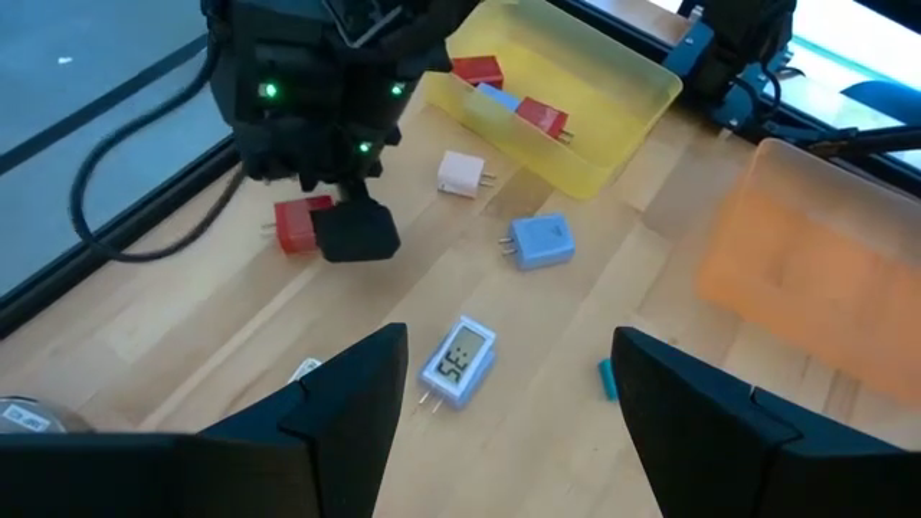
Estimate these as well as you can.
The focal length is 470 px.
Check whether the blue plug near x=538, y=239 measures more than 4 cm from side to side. yes
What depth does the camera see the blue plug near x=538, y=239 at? 45.6 cm
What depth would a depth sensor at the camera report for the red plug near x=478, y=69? 55.7 cm
